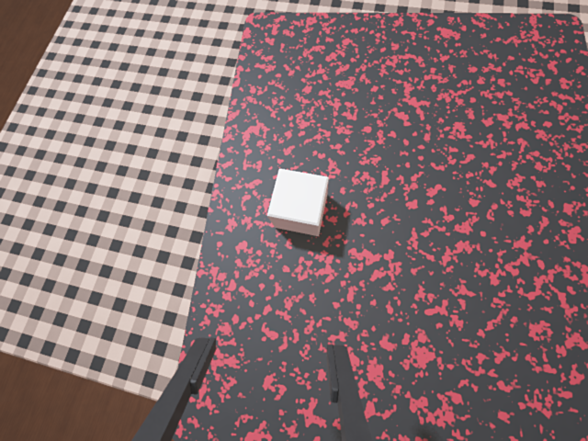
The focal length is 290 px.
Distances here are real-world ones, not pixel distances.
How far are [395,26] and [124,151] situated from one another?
0.29m

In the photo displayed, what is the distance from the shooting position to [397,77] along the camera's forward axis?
271 millimetres

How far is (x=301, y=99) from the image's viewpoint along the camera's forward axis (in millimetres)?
273

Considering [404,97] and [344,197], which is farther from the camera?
[404,97]

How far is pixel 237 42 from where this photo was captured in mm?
300

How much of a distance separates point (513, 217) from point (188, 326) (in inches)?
10.63

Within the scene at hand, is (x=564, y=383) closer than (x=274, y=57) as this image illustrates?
Yes

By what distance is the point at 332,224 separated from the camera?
9.37 inches

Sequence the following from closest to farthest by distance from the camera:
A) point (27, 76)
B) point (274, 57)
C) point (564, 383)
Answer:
point (564, 383), point (274, 57), point (27, 76)

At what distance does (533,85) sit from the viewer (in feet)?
0.84

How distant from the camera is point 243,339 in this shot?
8.64 inches

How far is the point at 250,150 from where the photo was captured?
263 millimetres

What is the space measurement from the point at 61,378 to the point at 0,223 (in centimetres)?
120.3

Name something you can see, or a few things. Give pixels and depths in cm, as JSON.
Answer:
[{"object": "cube", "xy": [299, 202], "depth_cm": 20.6}]

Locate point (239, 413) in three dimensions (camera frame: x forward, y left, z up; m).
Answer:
(0.206, 0.039, -0.139)

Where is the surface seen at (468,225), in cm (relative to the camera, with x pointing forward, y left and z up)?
(22.9, -13.9, -0.4)

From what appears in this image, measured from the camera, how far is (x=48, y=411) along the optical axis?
107.3cm

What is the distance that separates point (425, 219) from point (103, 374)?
281 millimetres
